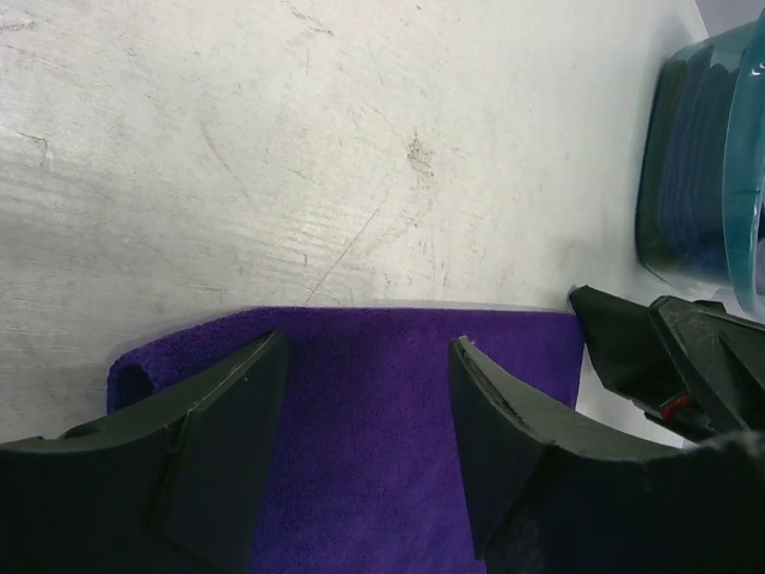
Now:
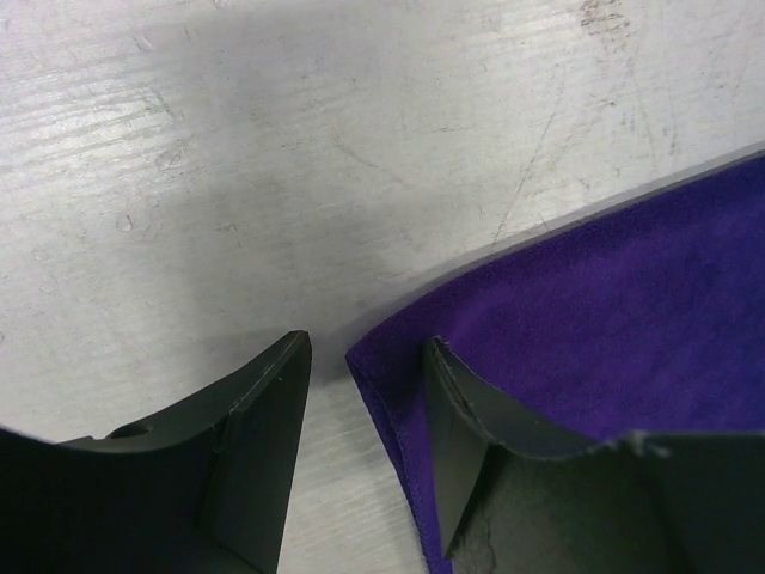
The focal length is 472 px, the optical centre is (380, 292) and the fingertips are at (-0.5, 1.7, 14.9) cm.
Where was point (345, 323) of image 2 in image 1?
[130, 324]
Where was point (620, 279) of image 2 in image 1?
[400, 370]
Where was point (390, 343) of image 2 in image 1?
[189, 349]
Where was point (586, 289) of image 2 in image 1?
[372, 371]
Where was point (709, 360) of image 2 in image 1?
[447, 483]
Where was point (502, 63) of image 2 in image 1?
[353, 149]
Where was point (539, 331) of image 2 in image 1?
[327, 403]
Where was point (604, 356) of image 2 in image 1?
[374, 452]
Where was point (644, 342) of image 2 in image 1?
[407, 447]
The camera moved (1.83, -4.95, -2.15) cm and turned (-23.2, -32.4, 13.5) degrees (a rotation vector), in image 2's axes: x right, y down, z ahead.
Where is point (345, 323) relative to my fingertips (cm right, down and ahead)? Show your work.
Same point in image 1: (130, 324)
Lens distortion: small
With the camera's turn undone = (130, 324) rotated by (23.2, 32.4, -13.5) degrees = (405, 155)
Shift in y = 155 - 323 = -168 px
Pixels from centre = 155 - 292 = -137 px
Depth = (focal length * move down - pixels from centre * move ahead) / shift = (472 * (-4.95) - (-137) * (-2.15)) / (-168) = (-2336.4 - 294.55) / (-168) = -2630.95 / (-168) = 15.7 cm
Right of the camera = (x - centre x) * depth / focal length = (345 - 380) * 15.7 / 472 = -1.2 cm
Down from the camera = (y - centre y) * depth / focal length = (323 - 292) * 15.7 / 472 = 1.0 cm
From the fingertips = (right, down, depth) - fingertips = (-1.2, 1.0, 15.7) - (-0.5, 1.7, 14.9) = (-0.7, -0.7, 0.8) cm
Between the fingers? maybe
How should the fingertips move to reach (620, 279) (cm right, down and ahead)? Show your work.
Same point in image 1: (400, 370)
Lens distortion: small
With the camera's turn undone = (400, 370) rotated by (23.2, 32.4, -13.5) degrees = (712, 120)
Shift in y = 120 - 279 = -159 px
Pixels from centre = 120 - 292 = -172 px
Depth = (focal length * move down - pixels from centre * move ahead) / shift = (472 * (-4.95) - (-172) * (-2.15)) / (-159) = (-2336.4 - 369.8) / (-159) = -2706.2 / (-159) = 17.0 cm
Right of the camera: about 8.8 cm
Down from the camera: about -0.5 cm
From the fingertips = (right, down, depth) - fingertips = (8.8, -0.5, 17.0) - (-0.5, 1.7, 14.9) = (9.3, -2.2, 2.1) cm
Between the fingers? no
